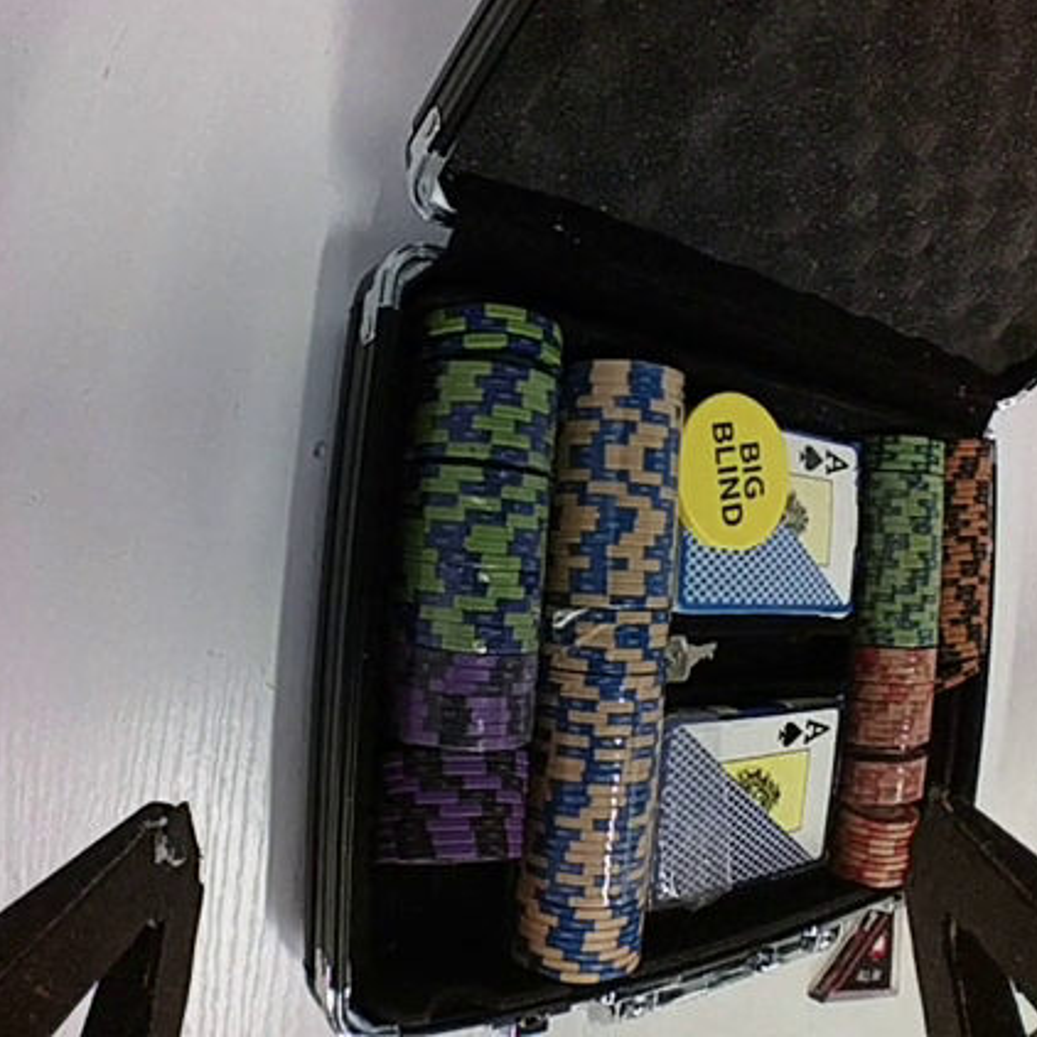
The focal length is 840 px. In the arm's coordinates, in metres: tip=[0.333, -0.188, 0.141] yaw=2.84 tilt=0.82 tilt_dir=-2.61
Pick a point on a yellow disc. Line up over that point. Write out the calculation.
Yellow disc: at (735, 453)
Going straight down, the gripper lands at: (248, 690)
Offset right in the picture ≈ 0.140 m
Offset up in the picture ≈ 0.070 m
Picture right, in the arm's axes = (cos(yaw), sin(yaw)) = (cos(2.84), sin(2.84)) = (-0.955, 0.297)
Picture up, in the arm's axes = (-sin(yaw), cos(yaw)) = (-0.297, -0.955)
Move = offset right × picture right + offset up × picture up = 0.140 × (-0.955, 0.297) + 0.070 × (-0.297, -0.955) = (-0.154, -0.025) m
Target = tip + move = (0.333, -0.188) + (-0.154, -0.025) = (0.179, -0.213) m
Length of the move = √((-0.154)² + (-0.025)²) = 0.156 m
Lined up before moving (within 0.02 m)? 0.156 ≥ 0.02, so no
